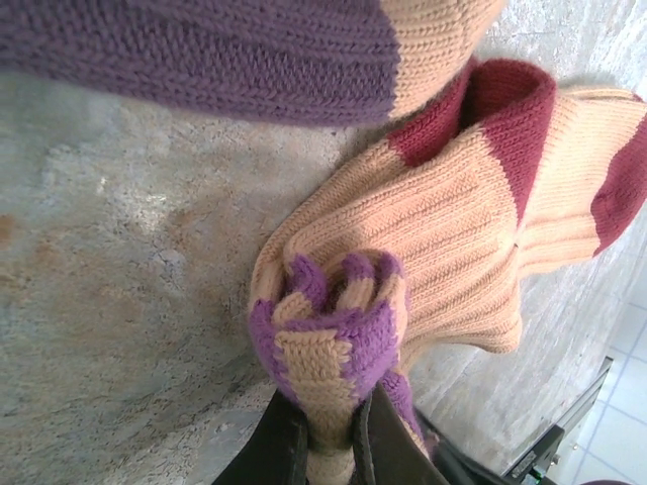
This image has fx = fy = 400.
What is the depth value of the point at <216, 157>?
I'd estimate 7 centimeters.
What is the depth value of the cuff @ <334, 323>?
I'd estimate 7 centimeters.
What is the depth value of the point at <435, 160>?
I'd estimate 9 centimeters.
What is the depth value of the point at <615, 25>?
I'd estimate 17 centimeters.
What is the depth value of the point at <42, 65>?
I'd estimate 4 centimeters.
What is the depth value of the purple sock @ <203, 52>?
I'd estimate 5 centimeters.
